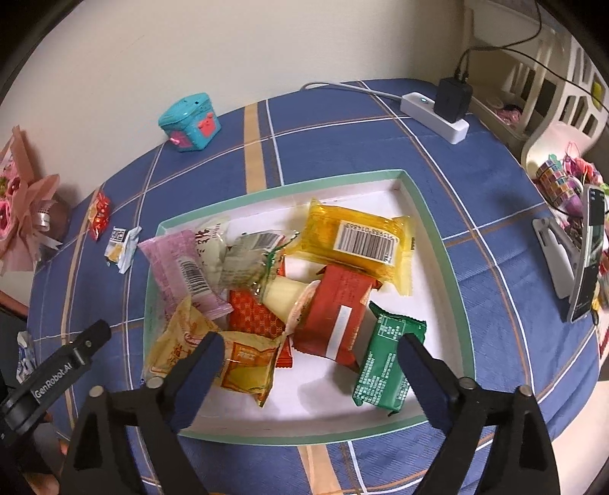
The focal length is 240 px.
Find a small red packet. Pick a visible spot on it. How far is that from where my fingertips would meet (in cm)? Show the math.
Where the fingertips would meet: at (310, 332), depth ≈ 12.9 cm
Small red packet: at (328, 332), depth ≈ 17.1 cm
Ahead = object depth - fingertip depth = 17.1 - 12.9 = 4.2 cm
Right of the fingertips ≈ 1.4 cm
Down from the fingertips ≈ 1.2 cm
Straight-line distance = √(ahead² + right² + down²) = √(4.2² + 1.4² + 1.2²) = 4.6 cm
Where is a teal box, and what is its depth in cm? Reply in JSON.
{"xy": [191, 122], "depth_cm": 28.4}
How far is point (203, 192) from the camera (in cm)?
28.7
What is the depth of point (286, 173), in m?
0.276
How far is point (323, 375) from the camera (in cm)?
18.2
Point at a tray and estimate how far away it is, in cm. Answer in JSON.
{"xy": [309, 406], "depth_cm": 17.4}
